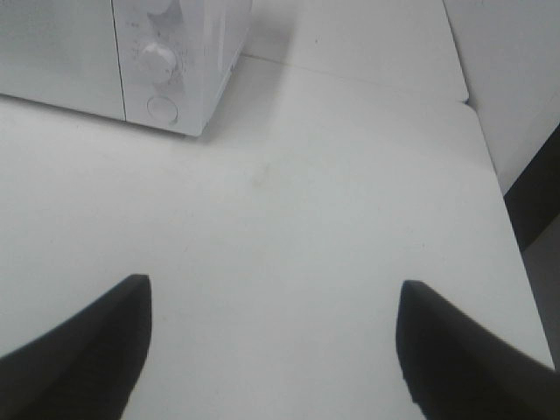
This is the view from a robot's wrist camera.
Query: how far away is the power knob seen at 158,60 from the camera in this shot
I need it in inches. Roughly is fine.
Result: Roughly 18 inches.
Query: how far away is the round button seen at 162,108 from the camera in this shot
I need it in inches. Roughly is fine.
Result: Roughly 20 inches.
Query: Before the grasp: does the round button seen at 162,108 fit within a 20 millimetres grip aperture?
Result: Nope.
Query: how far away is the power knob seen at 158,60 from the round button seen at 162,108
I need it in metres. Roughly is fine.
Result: Roughly 0.07 metres.
